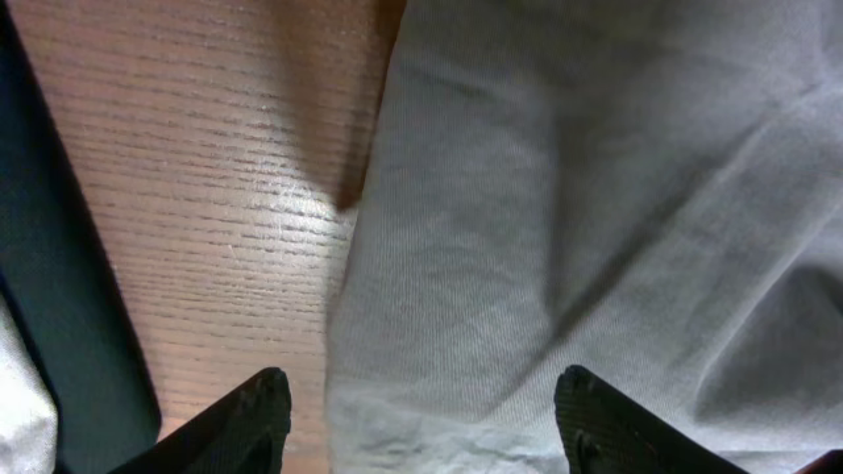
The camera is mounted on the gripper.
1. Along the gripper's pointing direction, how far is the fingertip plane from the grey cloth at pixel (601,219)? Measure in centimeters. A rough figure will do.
Approx. 6 cm
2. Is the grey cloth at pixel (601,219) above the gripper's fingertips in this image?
Yes
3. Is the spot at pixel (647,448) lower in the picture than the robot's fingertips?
Yes
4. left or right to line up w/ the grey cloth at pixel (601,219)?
Right
